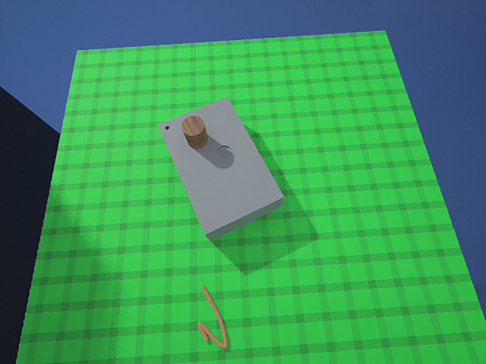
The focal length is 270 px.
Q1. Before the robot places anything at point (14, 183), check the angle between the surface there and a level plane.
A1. About 90°

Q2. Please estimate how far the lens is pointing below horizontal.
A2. About 69°

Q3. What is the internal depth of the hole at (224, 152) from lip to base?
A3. About 3 millimeters

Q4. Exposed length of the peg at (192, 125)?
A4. About 38 millimeters

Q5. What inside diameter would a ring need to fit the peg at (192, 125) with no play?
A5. About 31 millimeters

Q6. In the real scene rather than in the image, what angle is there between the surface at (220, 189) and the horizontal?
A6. About 0°

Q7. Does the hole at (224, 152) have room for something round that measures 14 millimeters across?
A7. Yes

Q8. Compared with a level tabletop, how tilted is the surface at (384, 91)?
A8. About 0°

